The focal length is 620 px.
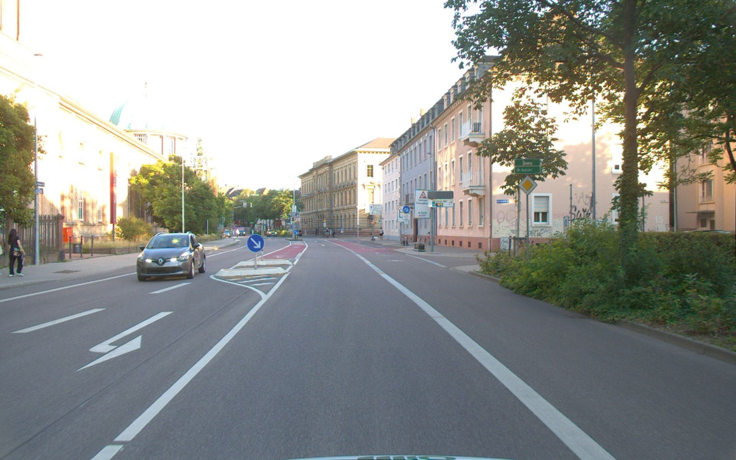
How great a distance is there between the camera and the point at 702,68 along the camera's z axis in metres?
11.1

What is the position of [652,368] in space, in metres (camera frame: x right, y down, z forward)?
(3.25, 1.58, 7.22)

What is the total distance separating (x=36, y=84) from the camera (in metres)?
36.1

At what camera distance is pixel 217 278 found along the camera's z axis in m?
19.8

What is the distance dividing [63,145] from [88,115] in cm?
428

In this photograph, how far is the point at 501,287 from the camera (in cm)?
1723

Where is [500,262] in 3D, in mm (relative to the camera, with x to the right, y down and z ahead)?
(4396, 1179, 21432)

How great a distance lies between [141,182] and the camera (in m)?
61.5

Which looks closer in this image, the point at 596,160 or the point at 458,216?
the point at 596,160

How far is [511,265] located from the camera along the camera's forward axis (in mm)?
18367

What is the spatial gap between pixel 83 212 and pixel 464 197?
29.8 metres

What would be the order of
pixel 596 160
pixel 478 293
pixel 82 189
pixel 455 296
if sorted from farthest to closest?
pixel 82 189 → pixel 596 160 → pixel 478 293 → pixel 455 296

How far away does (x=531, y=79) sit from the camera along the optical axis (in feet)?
49.2

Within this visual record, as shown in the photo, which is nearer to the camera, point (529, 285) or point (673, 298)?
point (673, 298)

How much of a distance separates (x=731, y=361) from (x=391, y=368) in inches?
173

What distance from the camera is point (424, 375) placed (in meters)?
6.61

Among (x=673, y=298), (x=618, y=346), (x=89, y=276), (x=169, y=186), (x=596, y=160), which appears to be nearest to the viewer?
(x=618, y=346)

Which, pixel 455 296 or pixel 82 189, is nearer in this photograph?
pixel 455 296

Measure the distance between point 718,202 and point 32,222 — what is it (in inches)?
1743

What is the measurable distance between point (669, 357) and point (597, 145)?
35520 millimetres

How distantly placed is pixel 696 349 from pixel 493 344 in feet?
9.28

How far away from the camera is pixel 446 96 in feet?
189

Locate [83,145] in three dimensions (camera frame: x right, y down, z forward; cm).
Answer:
(-2234, -595, 4761)
